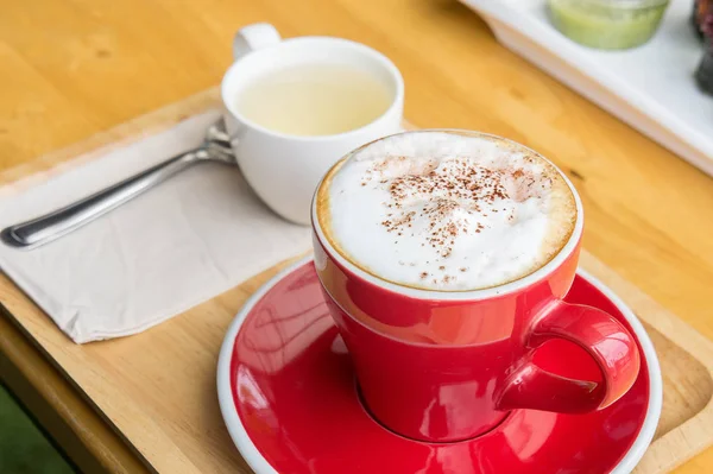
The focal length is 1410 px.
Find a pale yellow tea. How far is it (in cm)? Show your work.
Pixel: (315, 100)
Endpoints: (237, 103), (391, 96)
Size in pixels = sqrt((391 - 237)^2 + (103 - 96)^2) = 154 px
Physical size: about 7.0 cm
Depth = focal length * physical size / size in pixels = 1410 * 7.0 / 154 = 64.1 cm
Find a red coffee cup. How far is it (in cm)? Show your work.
Pixel: (469, 345)
Endpoints: (341, 333), (638, 359)
Size in pixels = sqrt((638 - 341)^2 + (359 - 333)^2) = 298 px
Physical size: about 10.0 cm
Depth = focal length * physical size / size in pixels = 1410 * 10.0 / 298 = 47.3 cm
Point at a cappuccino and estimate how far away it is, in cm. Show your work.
Pixel: (447, 209)
Endpoints: (319, 204), (575, 214)
Size in pixels = sqrt((575 - 319)^2 + (214 - 204)^2) = 256 px
Physical size: about 8.7 cm
Depth = focal length * physical size / size in pixels = 1410 * 8.7 / 256 = 47.9 cm
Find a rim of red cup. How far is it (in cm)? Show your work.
Pixel: (450, 292)
Endpoints: (320, 242), (579, 240)
Size in pixels = sqrt((579 - 320)^2 + (242 - 240)^2) = 259 px
Physical size: about 8.4 cm
Depth = focal length * physical size / size in pixels = 1410 * 8.4 / 259 = 45.7 cm
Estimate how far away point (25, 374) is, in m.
0.569
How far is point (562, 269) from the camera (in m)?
0.463
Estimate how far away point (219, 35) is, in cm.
77.6
